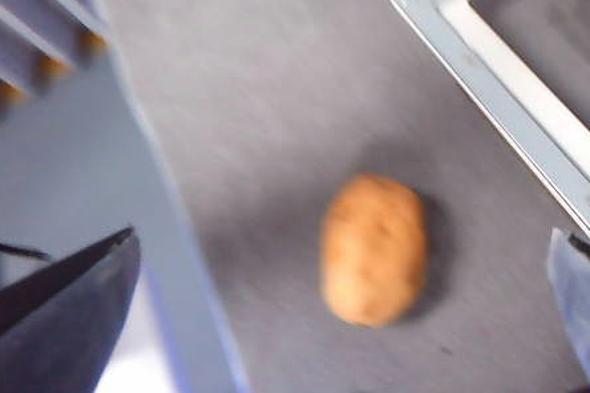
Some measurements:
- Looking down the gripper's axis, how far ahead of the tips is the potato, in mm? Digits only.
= 186
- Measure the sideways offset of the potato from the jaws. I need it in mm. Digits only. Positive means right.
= 11
